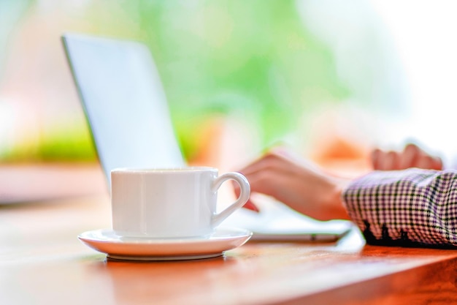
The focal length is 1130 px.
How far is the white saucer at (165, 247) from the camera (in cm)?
91.6
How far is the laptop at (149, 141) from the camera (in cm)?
131.4
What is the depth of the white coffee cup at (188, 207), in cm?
94.4
